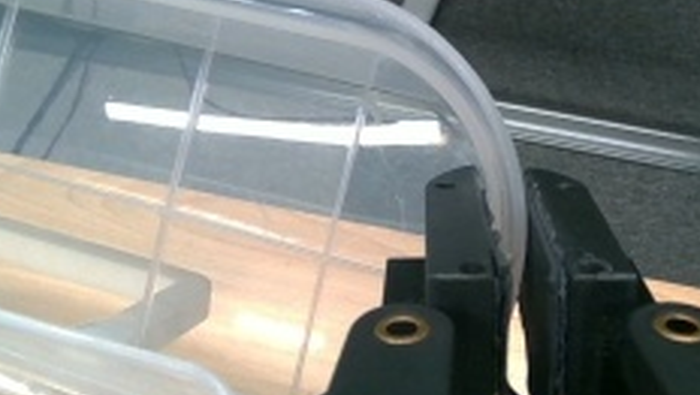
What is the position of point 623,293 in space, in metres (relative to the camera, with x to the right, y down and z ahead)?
(0.032, 0.011, 0.074)

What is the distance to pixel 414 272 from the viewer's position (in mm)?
92

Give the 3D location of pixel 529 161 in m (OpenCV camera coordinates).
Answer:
(0.321, -0.064, 1.136)

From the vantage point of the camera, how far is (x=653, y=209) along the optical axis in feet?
3.46

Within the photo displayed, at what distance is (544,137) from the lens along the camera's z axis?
45.68 inches

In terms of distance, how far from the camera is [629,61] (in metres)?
1.23

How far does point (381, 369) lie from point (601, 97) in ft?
4.05

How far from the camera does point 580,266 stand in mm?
77

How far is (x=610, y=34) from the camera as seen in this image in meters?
1.27

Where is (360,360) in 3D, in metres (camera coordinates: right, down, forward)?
(0.001, 0.016, 0.067)

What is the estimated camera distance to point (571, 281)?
7.5 cm

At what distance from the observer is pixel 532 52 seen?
1.26 m

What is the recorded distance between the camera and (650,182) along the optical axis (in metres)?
1.08

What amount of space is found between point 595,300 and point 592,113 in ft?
3.89

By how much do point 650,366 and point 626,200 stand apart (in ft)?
3.62
